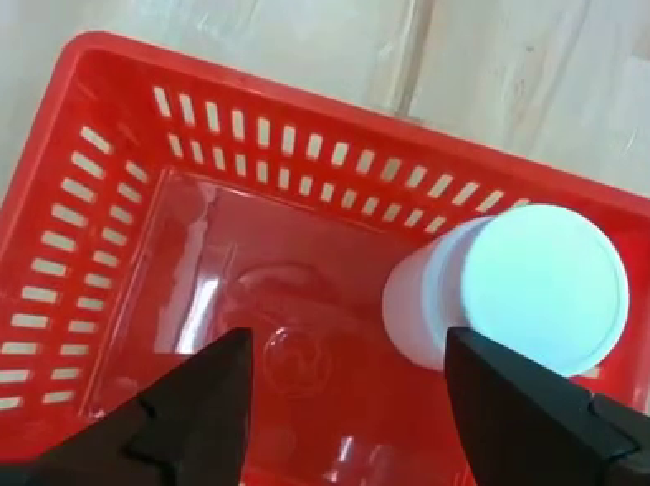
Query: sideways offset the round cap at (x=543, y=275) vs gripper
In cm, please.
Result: right 3.6 cm
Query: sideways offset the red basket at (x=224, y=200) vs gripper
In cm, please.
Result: left 3.9 cm
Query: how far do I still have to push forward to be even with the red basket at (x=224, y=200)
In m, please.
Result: approx. 0.076 m
